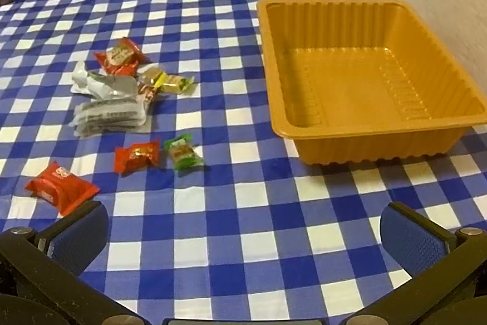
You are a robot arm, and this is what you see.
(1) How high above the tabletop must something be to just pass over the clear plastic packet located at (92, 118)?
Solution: ~2.0 centimetres.
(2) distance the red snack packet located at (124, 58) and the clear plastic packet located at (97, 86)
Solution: ~6.0 centimetres.
